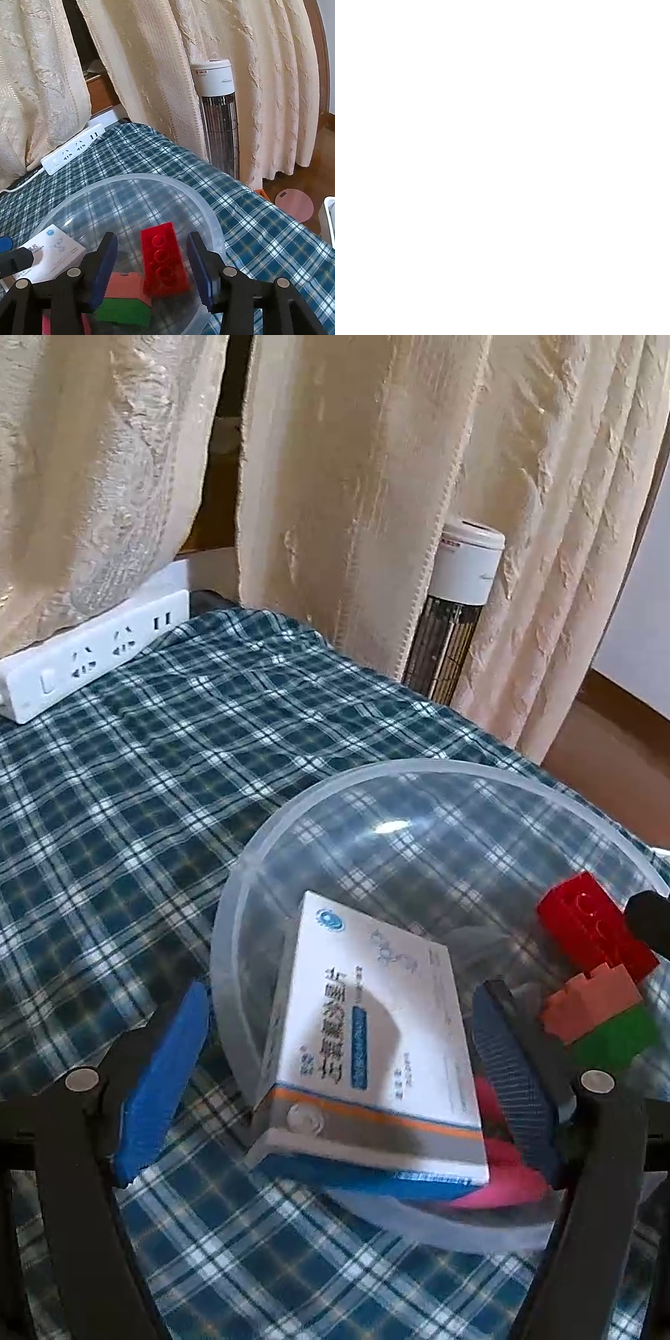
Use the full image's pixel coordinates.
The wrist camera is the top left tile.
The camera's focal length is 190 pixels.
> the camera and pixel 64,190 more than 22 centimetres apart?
yes
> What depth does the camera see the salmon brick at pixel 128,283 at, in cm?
11.7 centimetres
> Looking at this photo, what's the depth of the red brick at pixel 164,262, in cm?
13.6 centimetres
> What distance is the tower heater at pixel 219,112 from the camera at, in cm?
53.5 centimetres
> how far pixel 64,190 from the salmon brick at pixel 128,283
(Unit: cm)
26.4 centimetres
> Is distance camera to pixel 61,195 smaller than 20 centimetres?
no
